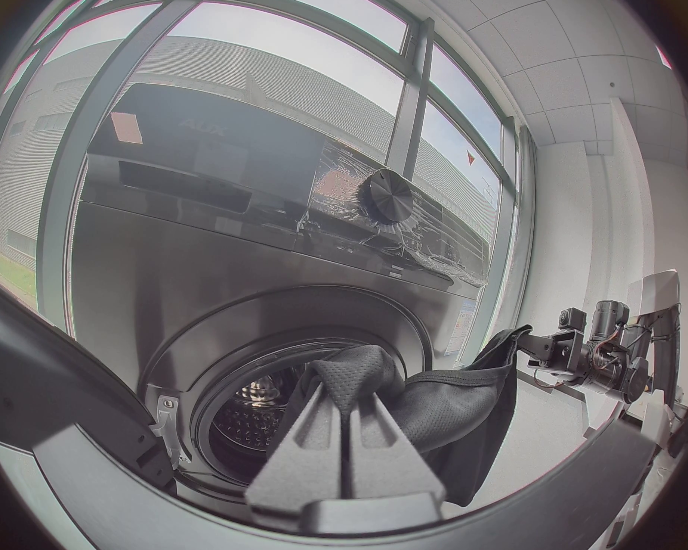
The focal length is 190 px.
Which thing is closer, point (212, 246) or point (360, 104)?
point (212, 246)

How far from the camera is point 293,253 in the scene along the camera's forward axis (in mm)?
169

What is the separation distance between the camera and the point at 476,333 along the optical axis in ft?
5.51

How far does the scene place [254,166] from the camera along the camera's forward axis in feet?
0.45

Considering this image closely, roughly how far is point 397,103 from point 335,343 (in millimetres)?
1409

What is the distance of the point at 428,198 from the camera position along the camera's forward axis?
9.74 inches

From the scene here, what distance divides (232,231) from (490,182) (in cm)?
219.9

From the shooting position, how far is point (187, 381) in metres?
0.15

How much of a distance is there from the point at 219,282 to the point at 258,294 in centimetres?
3.5

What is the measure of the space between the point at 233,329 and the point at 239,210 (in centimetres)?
10.8

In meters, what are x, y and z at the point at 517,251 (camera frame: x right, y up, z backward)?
(1.778, 0.230, -1.573)

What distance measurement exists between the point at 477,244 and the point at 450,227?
10.3 cm

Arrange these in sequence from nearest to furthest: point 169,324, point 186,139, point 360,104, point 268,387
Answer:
1. point 186,139
2. point 169,324
3. point 268,387
4. point 360,104

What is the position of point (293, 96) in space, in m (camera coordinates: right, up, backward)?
(-0.232, 0.835, -0.682)

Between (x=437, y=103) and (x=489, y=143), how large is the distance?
2.742ft

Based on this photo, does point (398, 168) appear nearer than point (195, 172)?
No

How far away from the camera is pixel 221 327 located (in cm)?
15.7

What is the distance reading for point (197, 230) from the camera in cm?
12.9

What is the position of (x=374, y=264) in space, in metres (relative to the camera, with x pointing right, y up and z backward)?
(0.033, 0.011, -0.210)

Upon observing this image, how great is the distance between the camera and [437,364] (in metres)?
0.33

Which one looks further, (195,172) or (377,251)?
(377,251)

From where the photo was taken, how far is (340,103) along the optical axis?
78.9 centimetres

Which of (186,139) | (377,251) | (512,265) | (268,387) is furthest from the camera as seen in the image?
(512,265)
